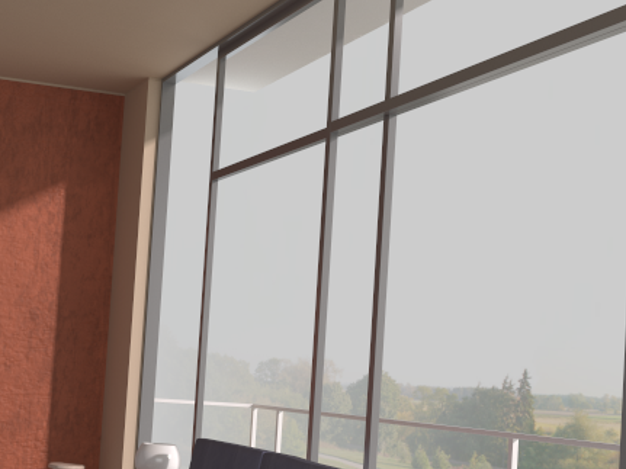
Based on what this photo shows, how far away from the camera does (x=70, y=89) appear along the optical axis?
28.7 ft

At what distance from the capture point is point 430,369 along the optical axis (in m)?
24.7

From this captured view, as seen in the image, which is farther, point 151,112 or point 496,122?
point 496,122

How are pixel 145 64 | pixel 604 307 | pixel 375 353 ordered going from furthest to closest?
pixel 604 307
pixel 145 64
pixel 375 353

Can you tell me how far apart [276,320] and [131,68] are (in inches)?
697

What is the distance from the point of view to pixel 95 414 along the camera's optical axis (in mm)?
8625

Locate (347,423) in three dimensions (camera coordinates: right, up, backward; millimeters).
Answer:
(675, -3673, -25004)

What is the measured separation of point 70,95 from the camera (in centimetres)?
875

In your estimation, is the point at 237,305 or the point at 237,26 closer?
the point at 237,26

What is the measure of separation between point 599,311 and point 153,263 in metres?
17.0

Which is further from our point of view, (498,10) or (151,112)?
(498,10)

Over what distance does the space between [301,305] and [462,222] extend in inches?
139

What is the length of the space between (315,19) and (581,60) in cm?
1859

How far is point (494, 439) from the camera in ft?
79.5

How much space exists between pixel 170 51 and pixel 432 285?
17613 millimetres

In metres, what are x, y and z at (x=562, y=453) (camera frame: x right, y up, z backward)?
(4.57, -4.03, -23.86)

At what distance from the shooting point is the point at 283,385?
83.5 feet

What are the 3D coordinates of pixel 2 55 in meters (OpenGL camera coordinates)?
(-1.94, 1.12, -7.99)

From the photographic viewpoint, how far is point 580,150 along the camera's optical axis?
80.4ft

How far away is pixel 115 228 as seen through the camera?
8794 mm

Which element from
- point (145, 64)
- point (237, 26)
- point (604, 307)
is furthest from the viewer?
point (604, 307)

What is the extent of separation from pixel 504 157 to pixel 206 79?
17044 mm

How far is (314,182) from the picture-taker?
2581 centimetres
